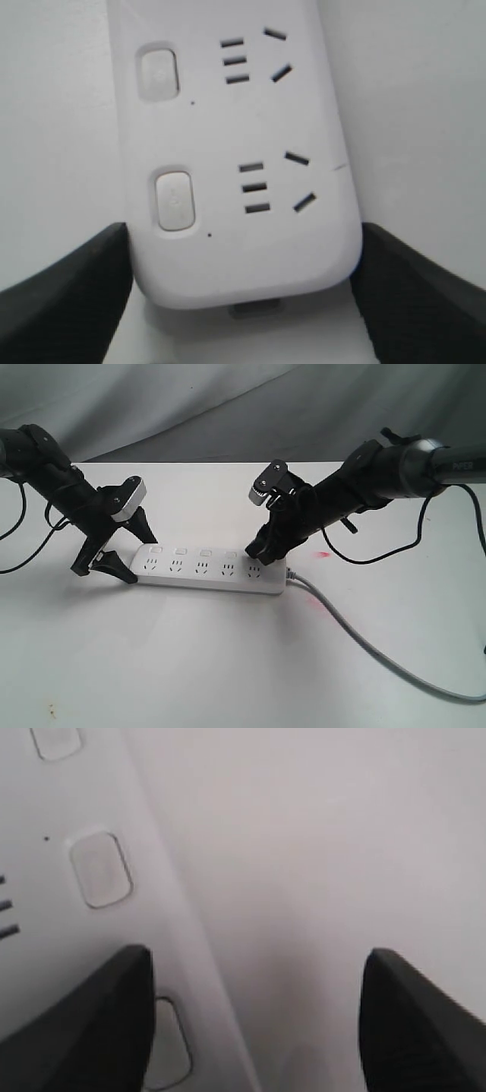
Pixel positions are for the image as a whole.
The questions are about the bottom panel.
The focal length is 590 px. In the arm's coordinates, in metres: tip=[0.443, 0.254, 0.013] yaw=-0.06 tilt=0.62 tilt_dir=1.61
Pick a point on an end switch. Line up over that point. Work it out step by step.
End switch: at (170, 1043)
Where the gripper would land: (260, 1020)
Gap right in the image ≈ -0.020 m
Gap up in the image ≈ -0.005 m
Image right, in the arm's axes = (cos(yaw), sin(yaw)) = (cos(-0.06), sin(-0.06)) = (0.998, -0.060)
Image up, in the arm's axes = (-sin(yaw), cos(yaw)) = (0.060, 0.998)
Move = gap right * image right + gap up * image up = -0.020 * (0.998, -0.060) + (-0.005) * (0.060, 0.998) = (-0.020, -0.004) m
Goal = tip + move = (0.443, 0.254) + (-0.020, -0.004) = (0.423, 0.250) m
Distance to move = sqrt((-0.020)^2 + (-0.004)^2) = 0.02040 m
Lined up before the move (within 0.02 m)? 0.02040 >= 0.02, so no
